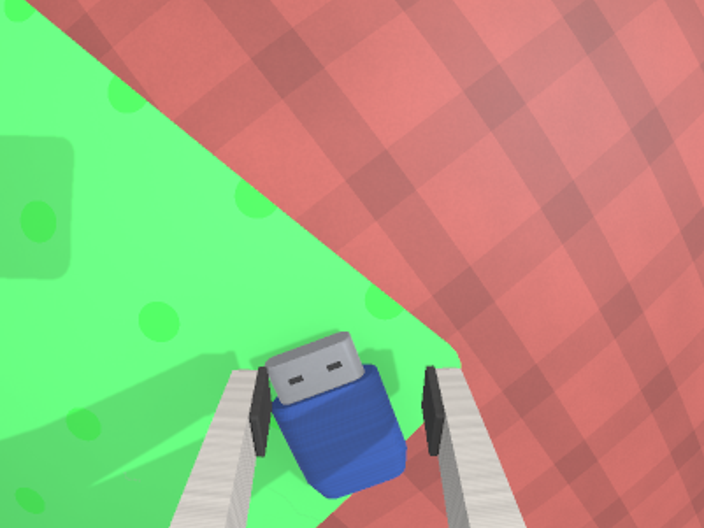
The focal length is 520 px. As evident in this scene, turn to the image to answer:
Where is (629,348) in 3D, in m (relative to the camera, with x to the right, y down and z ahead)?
(0.081, 0.025, 0.137)

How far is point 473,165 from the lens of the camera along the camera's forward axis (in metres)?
0.120

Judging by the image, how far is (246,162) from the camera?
11.3 centimetres

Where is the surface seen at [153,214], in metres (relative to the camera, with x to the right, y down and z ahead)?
(-0.045, -0.011, 0.112)

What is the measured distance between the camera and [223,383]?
0.123 m

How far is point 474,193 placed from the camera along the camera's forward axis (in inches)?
4.77

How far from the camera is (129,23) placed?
0.103 meters

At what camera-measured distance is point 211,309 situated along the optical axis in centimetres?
11.9

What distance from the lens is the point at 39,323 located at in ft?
0.374

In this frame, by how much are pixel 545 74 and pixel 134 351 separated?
4.78 inches

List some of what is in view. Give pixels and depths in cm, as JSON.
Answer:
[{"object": "plug", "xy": [336, 416], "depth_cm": 11.8}]

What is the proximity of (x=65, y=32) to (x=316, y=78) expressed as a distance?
61 mm

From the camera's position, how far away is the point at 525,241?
126 millimetres
